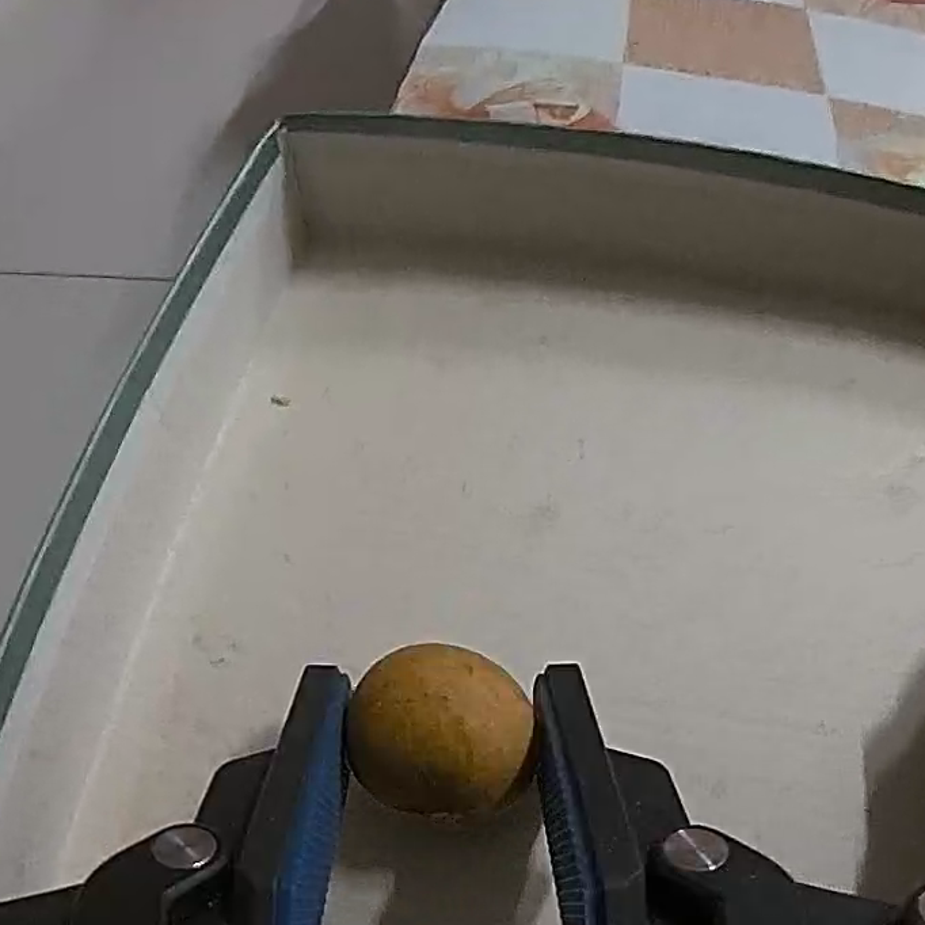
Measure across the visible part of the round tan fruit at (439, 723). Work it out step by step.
Real size: about 2.3 cm
Edges: (433, 816), (446, 643)
Apparent size = sqrt((446 - 433)^2 + (816 - 643)^2) = 173 px
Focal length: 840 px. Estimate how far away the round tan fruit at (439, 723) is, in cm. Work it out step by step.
Distance from the camera = focal length * real size / apparent size = 840 * 2.3 / 173 = 11.2 cm
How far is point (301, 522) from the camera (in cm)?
15.3
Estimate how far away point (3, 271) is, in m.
1.04
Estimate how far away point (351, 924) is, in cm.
11.4
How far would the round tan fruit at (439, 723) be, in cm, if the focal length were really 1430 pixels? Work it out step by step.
Distance from the camera = focal length * real size / apparent size = 1430 * 2.3 / 173 = 19.0 cm
